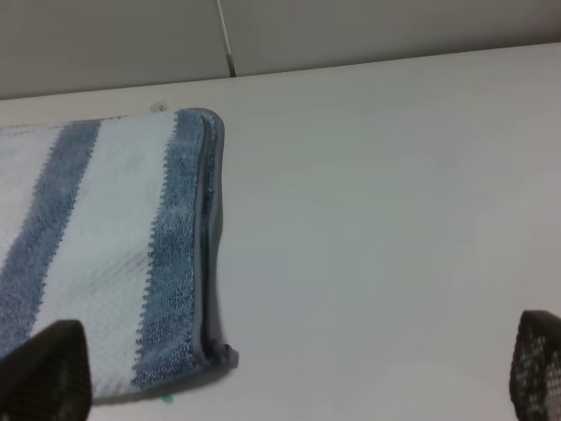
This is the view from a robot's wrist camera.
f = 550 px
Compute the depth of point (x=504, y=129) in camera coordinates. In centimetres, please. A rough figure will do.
Estimated at 56 centimetres.

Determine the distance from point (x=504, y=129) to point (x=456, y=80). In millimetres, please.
Around 95 millimetres, point to point.

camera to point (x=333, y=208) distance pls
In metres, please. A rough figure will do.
Looks like 0.51 metres.

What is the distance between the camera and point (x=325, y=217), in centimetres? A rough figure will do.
50 centimetres or so.

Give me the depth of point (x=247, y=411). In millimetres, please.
Point (x=247, y=411) sits about 386 millimetres away.

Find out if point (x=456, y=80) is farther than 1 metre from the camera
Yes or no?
No.

